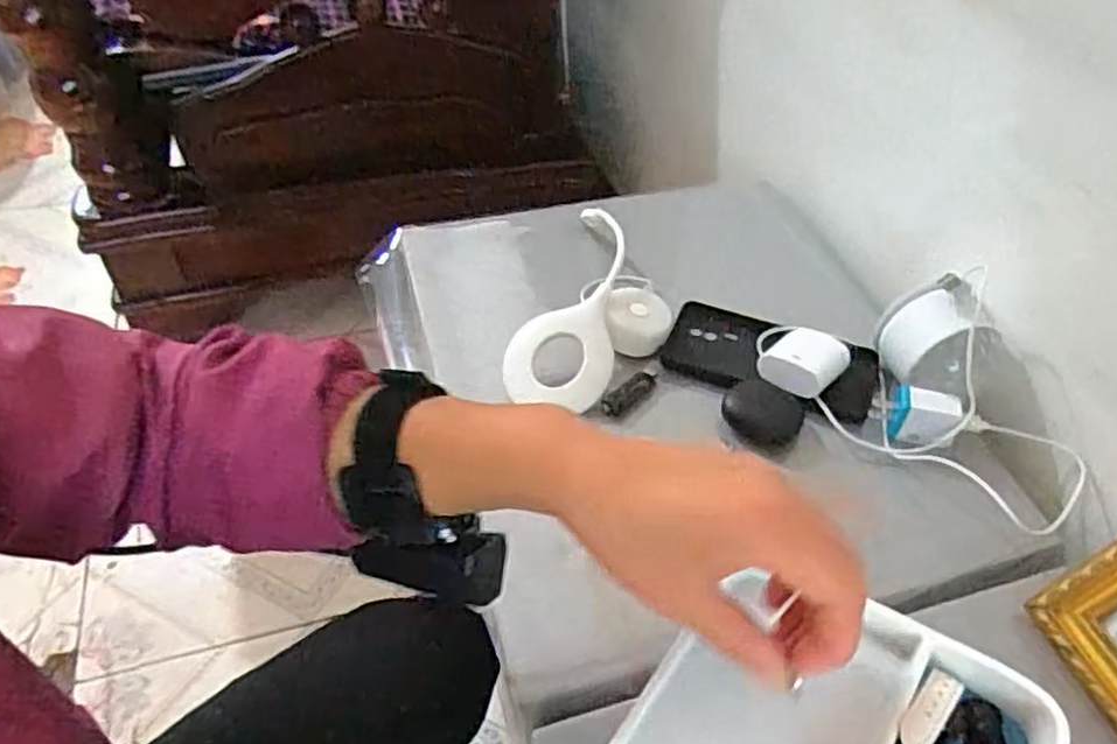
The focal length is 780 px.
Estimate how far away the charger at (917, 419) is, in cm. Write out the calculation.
Edges: (879, 415), (964, 415)
Real size ≈ 6.3 cm
Size in pixels = 964 - 879 = 85 px
Distance = focal length * real size / size in pixels = 780 * 6.3 / 85 = 57.8 cm
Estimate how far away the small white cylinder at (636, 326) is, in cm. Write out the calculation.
Edges: (639, 287), (639, 358)
Real size ≈ 5.9 cm
Size in pixels = 358 - 287 = 71 px
Distance = focal length * real size / size in pixels = 780 * 5.9 / 71 = 64.8 cm
